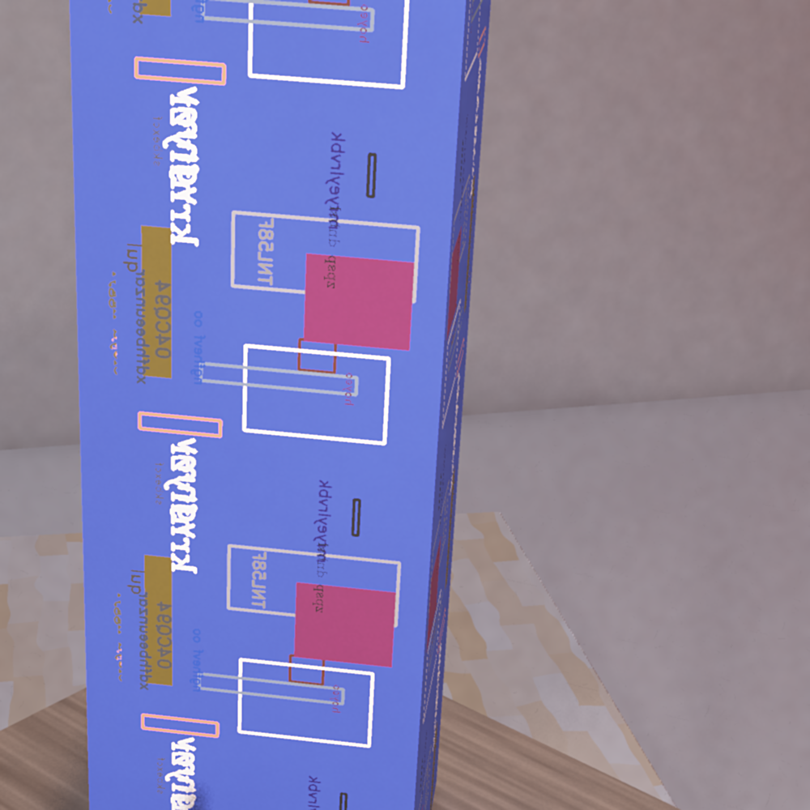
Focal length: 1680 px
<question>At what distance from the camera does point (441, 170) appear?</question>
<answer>299 mm</answer>
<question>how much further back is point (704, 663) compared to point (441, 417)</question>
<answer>2274 mm</answer>
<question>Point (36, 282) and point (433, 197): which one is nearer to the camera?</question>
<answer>point (433, 197)</answer>
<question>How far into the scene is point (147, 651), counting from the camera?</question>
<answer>345 mm</answer>
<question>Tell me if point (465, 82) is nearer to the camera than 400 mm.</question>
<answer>yes</answer>
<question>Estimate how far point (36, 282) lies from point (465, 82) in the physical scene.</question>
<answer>2877 mm</answer>
